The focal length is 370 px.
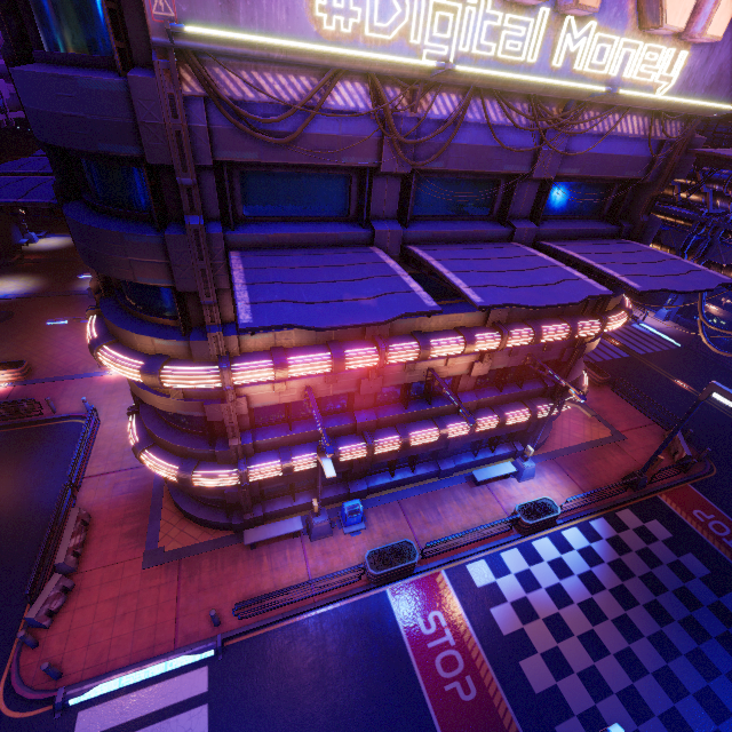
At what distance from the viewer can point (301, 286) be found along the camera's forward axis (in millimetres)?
7887

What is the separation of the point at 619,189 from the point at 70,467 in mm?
25806

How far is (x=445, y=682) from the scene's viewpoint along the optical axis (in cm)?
1289

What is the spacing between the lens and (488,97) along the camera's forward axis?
30.6 ft

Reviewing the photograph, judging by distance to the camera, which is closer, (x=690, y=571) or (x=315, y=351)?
(x=315, y=351)

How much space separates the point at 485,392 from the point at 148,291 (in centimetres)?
1417

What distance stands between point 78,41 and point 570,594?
23417 millimetres

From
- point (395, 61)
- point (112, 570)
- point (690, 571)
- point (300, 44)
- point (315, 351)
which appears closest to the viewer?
point (300, 44)

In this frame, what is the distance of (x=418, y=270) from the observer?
424 inches

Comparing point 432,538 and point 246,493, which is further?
point 432,538

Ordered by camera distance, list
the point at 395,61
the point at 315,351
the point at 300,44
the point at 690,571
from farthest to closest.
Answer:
1. the point at 690,571
2. the point at 315,351
3. the point at 395,61
4. the point at 300,44

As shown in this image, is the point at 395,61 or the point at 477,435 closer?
the point at 395,61

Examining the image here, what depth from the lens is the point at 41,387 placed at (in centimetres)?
2297

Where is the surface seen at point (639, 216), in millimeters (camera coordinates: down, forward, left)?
(-5521, 13539, -10133)

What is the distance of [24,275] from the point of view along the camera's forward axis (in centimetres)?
3522

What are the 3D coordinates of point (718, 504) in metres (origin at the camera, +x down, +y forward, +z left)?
(7.63, 20.09, -19.37)

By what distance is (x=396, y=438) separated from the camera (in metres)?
15.5

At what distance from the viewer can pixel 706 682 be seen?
13516mm

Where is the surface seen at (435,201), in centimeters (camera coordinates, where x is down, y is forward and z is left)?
(-516, 1152, -218)

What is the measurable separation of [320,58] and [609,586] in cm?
2140

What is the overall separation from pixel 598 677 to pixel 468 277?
15.4 m

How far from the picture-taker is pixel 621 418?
2514cm

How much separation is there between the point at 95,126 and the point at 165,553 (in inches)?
604
